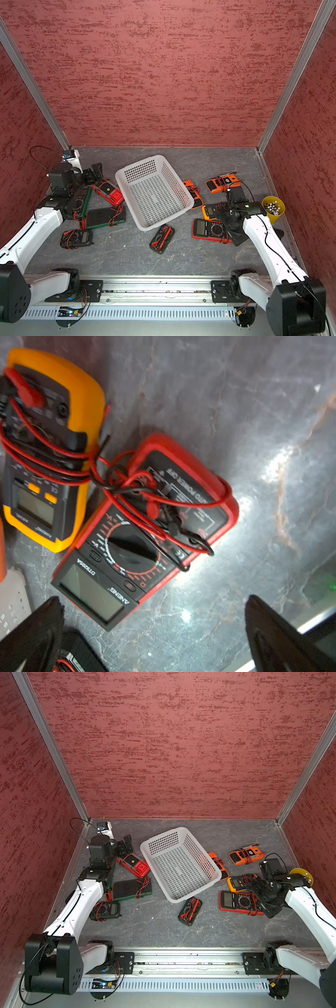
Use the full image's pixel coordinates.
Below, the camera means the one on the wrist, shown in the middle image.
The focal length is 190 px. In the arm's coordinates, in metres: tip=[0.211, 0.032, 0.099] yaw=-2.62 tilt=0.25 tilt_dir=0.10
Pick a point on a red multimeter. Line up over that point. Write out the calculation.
Red multimeter: pixel (141, 534)
Where the gripper would land: (169, 541)
Gap right in the picture ≈ -0.023 m
Gap up in the picture ≈ 0.004 m
Picture right, in the arm's axes = (cos(yaw), sin(yaw)) = (cos(-2.62), sin(-2.62)) = (-0.867, -0.498)
Picture up, in the arm's axes = (-sin(yaw), cos(yaw)) = (0.498, -0.867)
Move = gap right · picture right + gap up · picture up = -0.023 · (-0.867, -0.498) + 0.004 · (0.498, -0.867) = (0.022, 0.008) m
New position = tip + move = (0.211, 0.032) + (0.022, 0.008) = (0.233, 0.040) m
Distance to move = √(0.022² + 0.008²) = 0.023 m
Already lined up (within 0.02 m)? 0.023 ≥ 0.02, so no
